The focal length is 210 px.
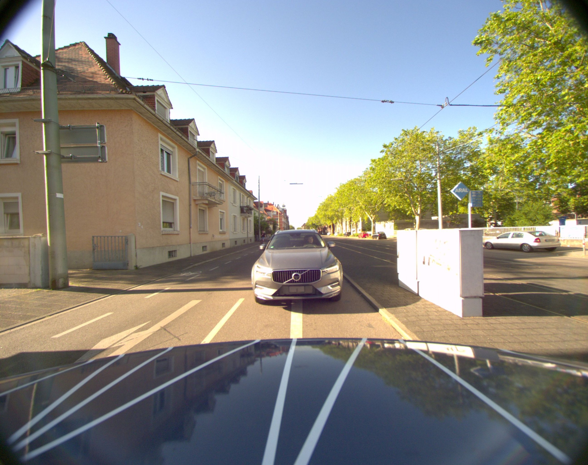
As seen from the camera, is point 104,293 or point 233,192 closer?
point 104,293

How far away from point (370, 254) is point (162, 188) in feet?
42.5

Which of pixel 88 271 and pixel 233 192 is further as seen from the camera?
pixel 233 192

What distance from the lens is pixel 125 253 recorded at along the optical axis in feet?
29.3

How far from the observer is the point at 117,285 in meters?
7.12

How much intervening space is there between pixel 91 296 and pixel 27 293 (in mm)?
1712

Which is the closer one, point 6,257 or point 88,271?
point 6,257

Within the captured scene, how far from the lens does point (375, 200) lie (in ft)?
118

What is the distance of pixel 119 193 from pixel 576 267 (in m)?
19.1

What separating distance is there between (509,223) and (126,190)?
37101 mm

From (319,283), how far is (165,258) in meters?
10.6

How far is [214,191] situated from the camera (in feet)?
52.0

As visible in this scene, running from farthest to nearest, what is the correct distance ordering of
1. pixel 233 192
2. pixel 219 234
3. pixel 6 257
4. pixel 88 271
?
pixel 233 192, pixel 219 234, pixel 88 271, pixel 6 257

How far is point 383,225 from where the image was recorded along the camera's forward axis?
4922 cm

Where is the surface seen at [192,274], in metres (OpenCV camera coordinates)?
(-4.53, 1.74, 9.12)

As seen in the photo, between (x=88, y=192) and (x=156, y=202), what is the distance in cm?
256

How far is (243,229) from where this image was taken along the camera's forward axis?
29.1 m

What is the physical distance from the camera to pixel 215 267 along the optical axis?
434 inches

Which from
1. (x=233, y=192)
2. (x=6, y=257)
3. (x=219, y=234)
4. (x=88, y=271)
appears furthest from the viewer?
(x=233, y=192)

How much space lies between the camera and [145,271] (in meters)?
9.44

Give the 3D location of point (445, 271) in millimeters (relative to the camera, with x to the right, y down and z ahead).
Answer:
(2539, 618, 3488)

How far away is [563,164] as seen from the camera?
522 inches

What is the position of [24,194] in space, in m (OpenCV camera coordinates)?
(-12.07, -1.81, 9.20)
